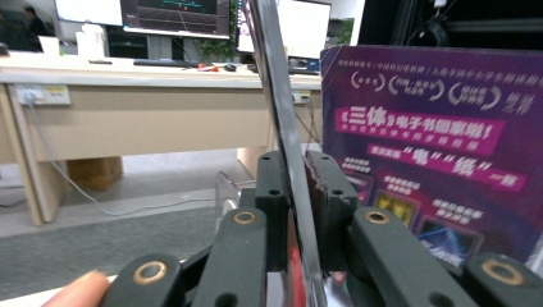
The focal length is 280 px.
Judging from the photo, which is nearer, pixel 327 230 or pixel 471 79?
pixel 327 230

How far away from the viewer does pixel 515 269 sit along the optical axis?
5.4 centimetres

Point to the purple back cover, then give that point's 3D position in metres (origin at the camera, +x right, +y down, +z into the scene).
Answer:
(436, 147), at (0.127, -0.004, 0.211)

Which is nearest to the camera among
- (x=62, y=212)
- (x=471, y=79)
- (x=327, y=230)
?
(x=327, y=230)

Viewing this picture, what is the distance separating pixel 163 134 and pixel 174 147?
3.62 inches

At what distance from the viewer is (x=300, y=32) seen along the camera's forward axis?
5.883 ft

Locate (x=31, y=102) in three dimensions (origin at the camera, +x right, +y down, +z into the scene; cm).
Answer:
(-96.7, -20.5, 111.5)

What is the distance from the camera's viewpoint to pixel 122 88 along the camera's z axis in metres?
1.232

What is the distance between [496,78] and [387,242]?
17.5cm

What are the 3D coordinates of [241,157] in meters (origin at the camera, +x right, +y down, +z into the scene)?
(-0.221, 0.035, 2.170)

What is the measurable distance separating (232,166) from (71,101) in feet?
3.820

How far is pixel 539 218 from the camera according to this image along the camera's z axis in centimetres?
16.4

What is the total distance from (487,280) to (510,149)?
0.167 metres

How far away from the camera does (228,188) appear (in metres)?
0.234

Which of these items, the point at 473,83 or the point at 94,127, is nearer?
the point at 473,83

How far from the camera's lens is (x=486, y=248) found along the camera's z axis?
18.8 centimetres

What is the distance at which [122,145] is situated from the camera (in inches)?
52.61

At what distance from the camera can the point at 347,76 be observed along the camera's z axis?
0.248 meters
